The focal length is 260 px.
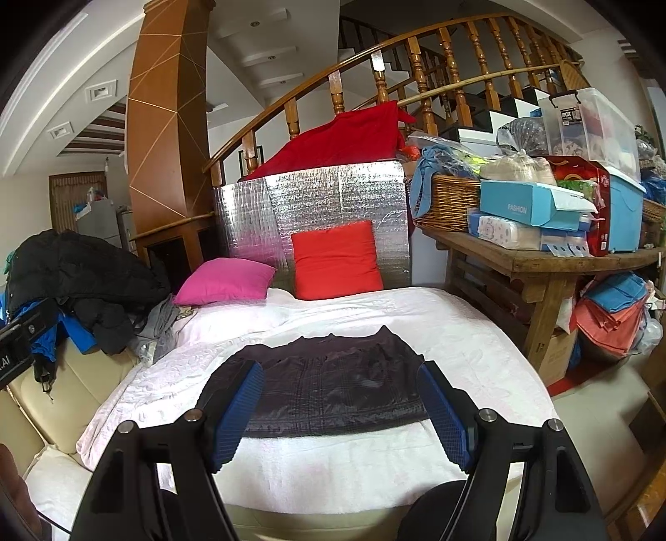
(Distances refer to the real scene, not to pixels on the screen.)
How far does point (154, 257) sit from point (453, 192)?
4.189 feet

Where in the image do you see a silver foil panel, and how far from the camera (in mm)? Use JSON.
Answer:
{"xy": [312, 200], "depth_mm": 1184}

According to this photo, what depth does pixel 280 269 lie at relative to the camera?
130.3 cm

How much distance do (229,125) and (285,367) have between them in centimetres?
469.5

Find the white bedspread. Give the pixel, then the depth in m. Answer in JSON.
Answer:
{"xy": [479, 333], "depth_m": 0.652}

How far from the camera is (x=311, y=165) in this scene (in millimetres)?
1117

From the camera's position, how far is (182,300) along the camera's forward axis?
33.51 inches

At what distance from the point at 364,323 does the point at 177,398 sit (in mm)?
592

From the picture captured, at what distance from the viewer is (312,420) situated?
401 mm

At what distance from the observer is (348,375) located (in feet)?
1.581

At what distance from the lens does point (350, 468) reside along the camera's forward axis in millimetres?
352

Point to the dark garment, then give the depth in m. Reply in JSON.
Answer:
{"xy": [329, 385], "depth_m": 0.459}

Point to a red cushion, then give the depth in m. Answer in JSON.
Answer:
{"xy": [337, 260], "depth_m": 1.141}

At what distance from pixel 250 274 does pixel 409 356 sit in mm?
678

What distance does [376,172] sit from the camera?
43.68 inches

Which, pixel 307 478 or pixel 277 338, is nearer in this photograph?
pixel 307 478

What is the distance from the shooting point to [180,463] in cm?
5.2

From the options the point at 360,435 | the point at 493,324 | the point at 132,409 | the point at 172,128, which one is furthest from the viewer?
the point at 172,128

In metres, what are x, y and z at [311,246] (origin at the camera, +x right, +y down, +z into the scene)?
(-0.118, -0.215, 1.192)

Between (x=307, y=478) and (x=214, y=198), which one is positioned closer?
(x=307, y=478)

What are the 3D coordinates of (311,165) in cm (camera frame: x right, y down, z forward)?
(-12.2, -61.2, 111.5)

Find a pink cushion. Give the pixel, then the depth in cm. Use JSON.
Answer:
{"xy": [225, 281], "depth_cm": 87.6}
